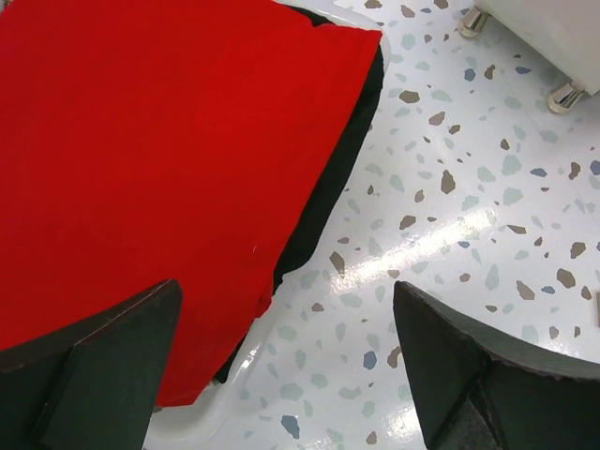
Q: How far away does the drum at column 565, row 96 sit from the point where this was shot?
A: 35.8 centimeters
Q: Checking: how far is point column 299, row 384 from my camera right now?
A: 32.5 centimeters
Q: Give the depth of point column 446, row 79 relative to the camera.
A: 39.2 centimeters
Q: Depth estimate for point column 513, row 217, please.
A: 35.2 centimeters
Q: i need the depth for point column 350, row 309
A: 33.9 centimeters
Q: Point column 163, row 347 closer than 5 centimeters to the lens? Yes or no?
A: no
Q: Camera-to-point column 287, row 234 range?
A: 20.8 centimeters
